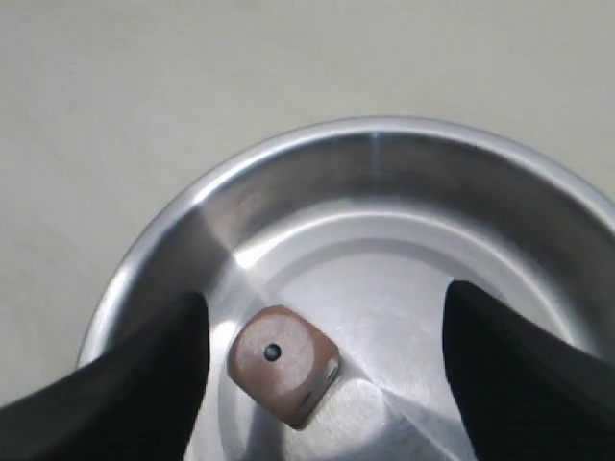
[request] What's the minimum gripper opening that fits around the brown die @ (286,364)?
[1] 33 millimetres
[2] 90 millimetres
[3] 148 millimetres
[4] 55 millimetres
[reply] [1]
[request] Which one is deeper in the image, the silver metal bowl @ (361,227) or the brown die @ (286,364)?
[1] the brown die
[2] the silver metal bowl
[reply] [2]
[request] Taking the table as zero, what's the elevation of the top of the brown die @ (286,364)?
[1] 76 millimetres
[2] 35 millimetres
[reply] [2]
